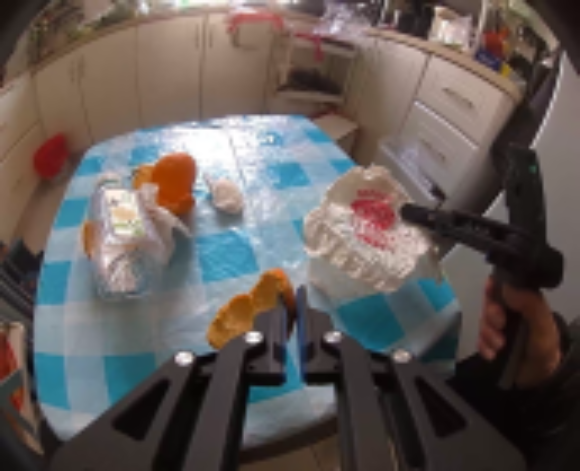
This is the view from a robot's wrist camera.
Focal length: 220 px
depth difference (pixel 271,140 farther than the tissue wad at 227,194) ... 12.2 cm
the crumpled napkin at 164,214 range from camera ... 17.9 cm
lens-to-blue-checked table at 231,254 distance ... 21.7 cm
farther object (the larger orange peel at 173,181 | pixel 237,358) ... The larger orange peel at 173,181
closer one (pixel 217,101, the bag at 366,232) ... The bag at 366,232
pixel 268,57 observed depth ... 91.2 cm
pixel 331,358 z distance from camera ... 6.9 cm
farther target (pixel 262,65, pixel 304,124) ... Pixel 262,65
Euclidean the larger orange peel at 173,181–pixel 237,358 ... 21.0 cm
